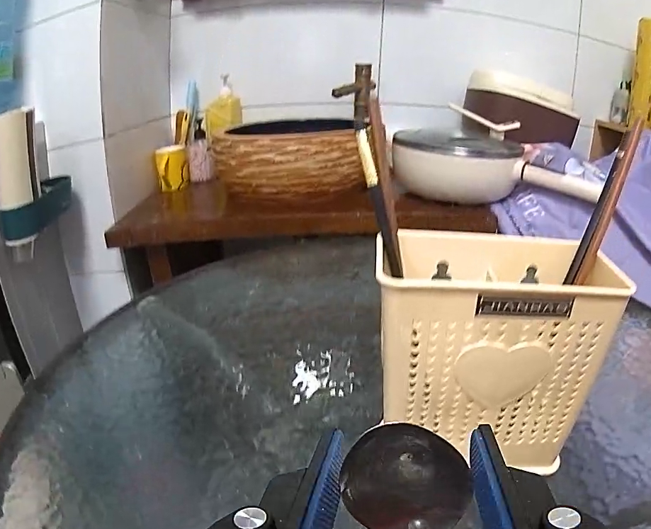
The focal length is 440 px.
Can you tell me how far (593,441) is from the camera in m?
0.280

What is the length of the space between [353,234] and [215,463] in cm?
58.9

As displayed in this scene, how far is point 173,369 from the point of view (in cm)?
40.5

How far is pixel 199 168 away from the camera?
1089 mm

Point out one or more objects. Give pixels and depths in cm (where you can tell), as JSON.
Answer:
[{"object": "glass table", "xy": [162, 400]}, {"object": "cream holder", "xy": [499, 344], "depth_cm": 21.2}, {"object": "dark spoon", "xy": [406, 486], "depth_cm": 10.0}]

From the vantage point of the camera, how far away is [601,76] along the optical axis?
108.5 cm

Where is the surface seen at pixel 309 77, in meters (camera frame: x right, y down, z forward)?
(-0.063, -0.520, 1.137)

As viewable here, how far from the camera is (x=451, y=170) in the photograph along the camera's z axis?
79.2cm

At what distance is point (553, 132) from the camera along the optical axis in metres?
0.944

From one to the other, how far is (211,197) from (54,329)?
0.474m

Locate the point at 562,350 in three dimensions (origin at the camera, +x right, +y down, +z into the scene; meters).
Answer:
(0.129, 0.045, 0.209)

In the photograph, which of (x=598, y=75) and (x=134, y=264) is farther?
(x=598, y=75)

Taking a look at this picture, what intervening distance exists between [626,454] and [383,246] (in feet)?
0.848

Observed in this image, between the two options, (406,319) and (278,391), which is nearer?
(406,319)

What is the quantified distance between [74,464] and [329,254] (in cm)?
44.6

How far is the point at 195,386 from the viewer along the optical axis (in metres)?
0.380

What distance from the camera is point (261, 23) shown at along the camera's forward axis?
3.512 ft

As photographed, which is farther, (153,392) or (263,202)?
(263,202)
